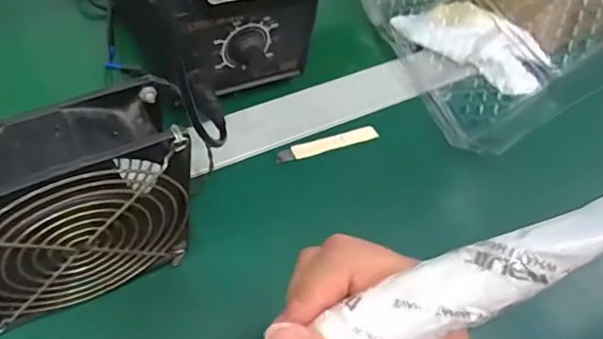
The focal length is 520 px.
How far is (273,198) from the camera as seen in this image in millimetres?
372

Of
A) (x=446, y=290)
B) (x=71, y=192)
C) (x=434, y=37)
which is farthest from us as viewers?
(x=434, y=37)

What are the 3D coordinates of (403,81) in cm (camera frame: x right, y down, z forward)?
(8.1, -7.2, 43.3)

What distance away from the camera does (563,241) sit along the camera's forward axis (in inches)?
6.00

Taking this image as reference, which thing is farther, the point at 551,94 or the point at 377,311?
the point at 551,94

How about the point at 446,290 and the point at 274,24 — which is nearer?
the point at 446,290

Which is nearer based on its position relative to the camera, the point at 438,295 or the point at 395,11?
the point at 438,295

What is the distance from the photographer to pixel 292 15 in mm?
377

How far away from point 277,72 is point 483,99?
157 mm

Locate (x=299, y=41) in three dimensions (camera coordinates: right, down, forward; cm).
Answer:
(-0.2, -9.9, 40.4)

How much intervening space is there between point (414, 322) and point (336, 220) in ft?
0.766

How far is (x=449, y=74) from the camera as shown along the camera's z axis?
0.435 metres

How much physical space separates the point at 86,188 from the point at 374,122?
0.254 meters

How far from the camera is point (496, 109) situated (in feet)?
1.325

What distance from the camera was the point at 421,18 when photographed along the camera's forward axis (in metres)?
0.464

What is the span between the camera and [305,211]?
388 millimetres

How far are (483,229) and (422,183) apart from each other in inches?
2.54

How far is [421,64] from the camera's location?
44.7 centimetres

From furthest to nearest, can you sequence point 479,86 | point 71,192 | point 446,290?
point 479,86
point 71,192
point 446,290

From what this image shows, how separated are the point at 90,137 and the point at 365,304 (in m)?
0.133

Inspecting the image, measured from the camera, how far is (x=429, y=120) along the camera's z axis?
418mm

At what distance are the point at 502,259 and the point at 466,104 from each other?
280mm

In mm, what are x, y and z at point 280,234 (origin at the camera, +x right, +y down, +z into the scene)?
(-15, 45, 372)
